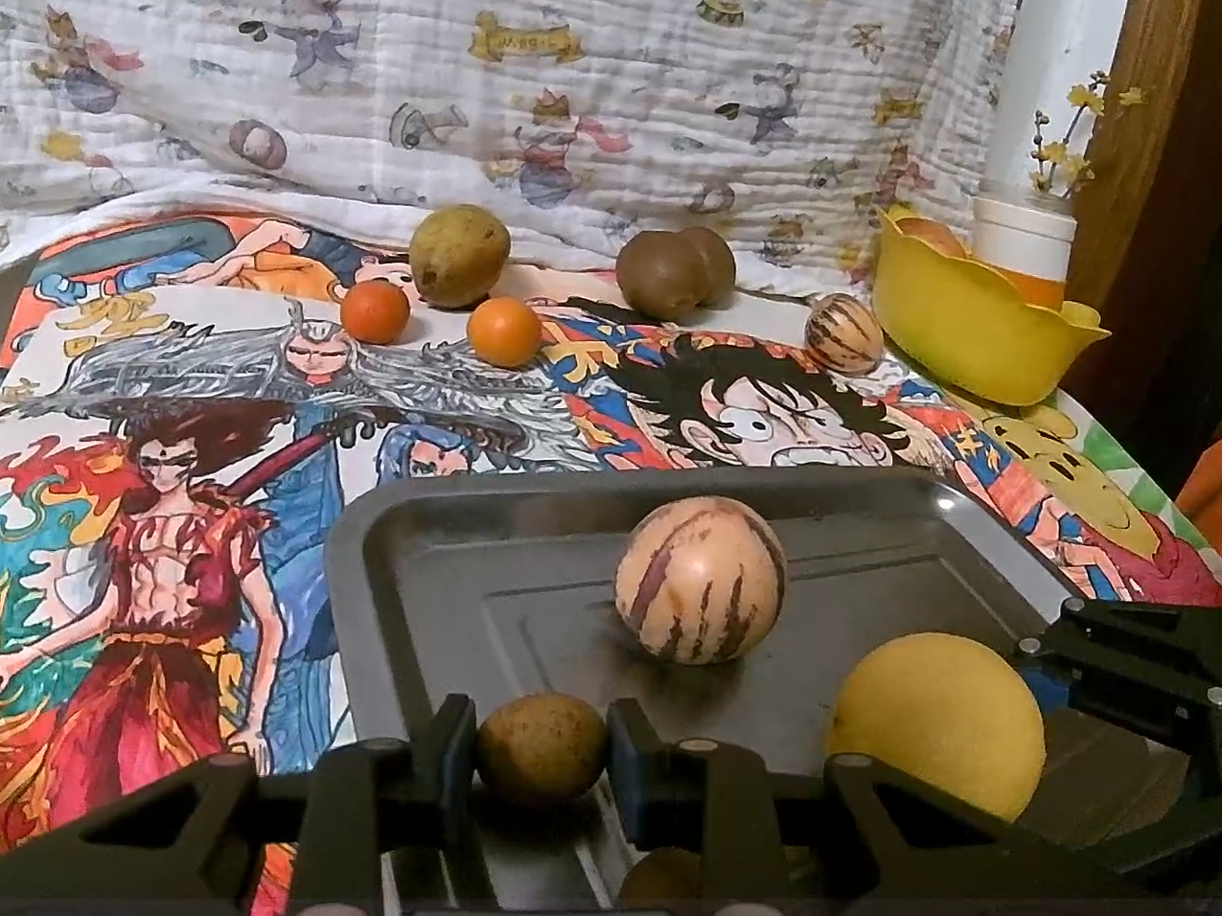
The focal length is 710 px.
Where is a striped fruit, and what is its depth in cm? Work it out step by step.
Position in the image: (702, 568)
Edge pixels: (615, 580), (785, 580)
Span in the image = 785 - 615 = 170 px
Physical span ~ 4.8 cm
Depth = focal length * physical span / span in the image = 710 * 4.8 / 170 = 20.0 cm
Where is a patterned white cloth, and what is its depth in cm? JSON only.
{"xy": [771, 62], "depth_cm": 39.5}
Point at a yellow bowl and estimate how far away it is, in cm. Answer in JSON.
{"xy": [946, 309], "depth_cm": 42.6}
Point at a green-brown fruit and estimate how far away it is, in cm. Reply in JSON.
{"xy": [462, 244], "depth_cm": 35.0}
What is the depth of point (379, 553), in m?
0.211
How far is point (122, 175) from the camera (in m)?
0.337
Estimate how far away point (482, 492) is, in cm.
23.4
